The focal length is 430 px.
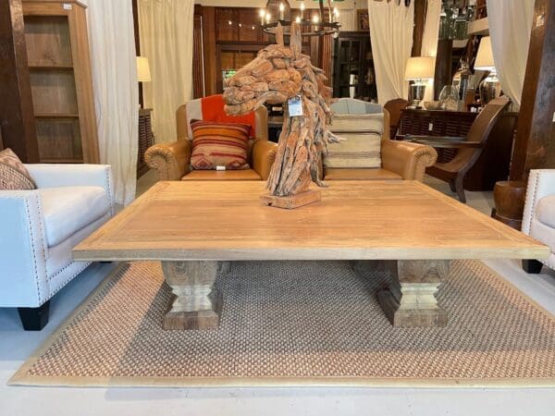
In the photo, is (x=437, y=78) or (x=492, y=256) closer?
(x=492, y=256)

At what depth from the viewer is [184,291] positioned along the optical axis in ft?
5.56

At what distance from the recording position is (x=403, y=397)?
135 cm

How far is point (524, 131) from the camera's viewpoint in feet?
9.48

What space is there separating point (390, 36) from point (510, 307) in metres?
5.14

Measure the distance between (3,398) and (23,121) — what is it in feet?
6.13

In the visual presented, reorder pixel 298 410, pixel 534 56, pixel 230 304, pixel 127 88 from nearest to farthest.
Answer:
pixel 298 410
pixel 230 304
pixel 534 56
pixel 127 88

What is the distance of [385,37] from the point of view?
6.13 meters

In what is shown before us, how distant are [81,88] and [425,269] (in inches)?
121

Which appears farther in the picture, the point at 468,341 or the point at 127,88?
the point at 127,88

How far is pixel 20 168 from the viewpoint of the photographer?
217 cm

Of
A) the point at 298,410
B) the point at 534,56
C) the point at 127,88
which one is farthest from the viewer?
the point at 127,88

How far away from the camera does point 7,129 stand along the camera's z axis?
2.64 meters

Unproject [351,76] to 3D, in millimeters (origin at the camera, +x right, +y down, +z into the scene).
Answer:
(1187, -2101, 6844)

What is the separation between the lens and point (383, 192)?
217 cm

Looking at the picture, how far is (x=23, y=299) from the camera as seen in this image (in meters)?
1.66

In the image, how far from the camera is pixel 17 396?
1.35m

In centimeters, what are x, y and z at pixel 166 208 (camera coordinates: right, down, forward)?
(-47, 0, 184)

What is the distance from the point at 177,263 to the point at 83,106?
2.46 meters

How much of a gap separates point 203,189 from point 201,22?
4996 millimetres

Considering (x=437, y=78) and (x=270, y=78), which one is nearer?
(x=270, y=78)

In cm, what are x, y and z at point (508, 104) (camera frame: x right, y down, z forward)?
(194, -87, 360)

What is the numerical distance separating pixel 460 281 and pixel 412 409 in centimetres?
107
